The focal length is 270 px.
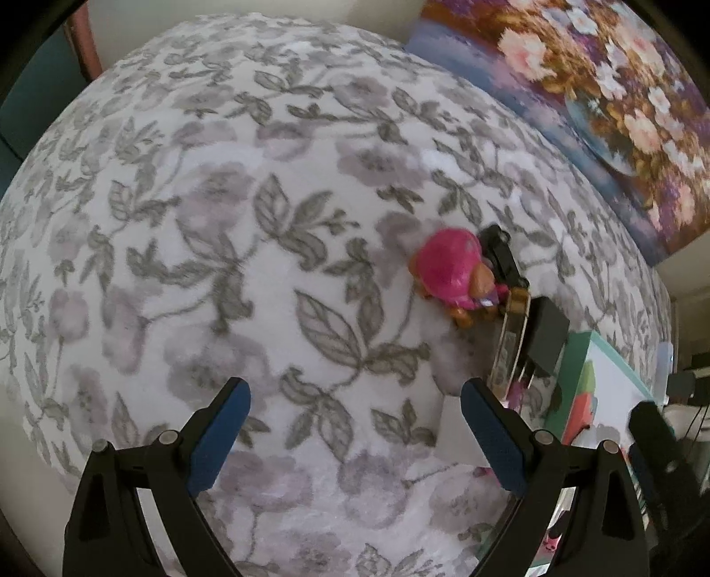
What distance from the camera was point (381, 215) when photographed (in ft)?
0.61

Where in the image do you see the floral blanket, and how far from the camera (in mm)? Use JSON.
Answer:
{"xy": [222, 222], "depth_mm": 165}

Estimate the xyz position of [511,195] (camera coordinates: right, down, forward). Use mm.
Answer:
(151, -105, 215)

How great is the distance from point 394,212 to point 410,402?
0.13m

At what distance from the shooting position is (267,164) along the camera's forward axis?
17.9 cm

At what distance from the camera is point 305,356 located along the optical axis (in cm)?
15.9

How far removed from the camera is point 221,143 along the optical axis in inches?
6.96

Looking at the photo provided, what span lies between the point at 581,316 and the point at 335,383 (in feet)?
0.82

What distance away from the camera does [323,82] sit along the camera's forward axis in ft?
0.69

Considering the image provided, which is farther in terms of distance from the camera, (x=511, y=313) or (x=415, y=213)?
(x=415, y=213)

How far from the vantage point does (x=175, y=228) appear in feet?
0.52

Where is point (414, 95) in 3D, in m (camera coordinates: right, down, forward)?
(0.066, -0.227, 0.227)

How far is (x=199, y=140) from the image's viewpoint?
0.17m

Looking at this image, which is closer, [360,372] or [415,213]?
[360,372]

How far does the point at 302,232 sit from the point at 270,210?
2.9 cm

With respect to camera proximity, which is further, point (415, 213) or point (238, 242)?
point (415, 213)

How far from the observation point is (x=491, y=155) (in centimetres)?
22.4

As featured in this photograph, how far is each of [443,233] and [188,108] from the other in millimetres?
270
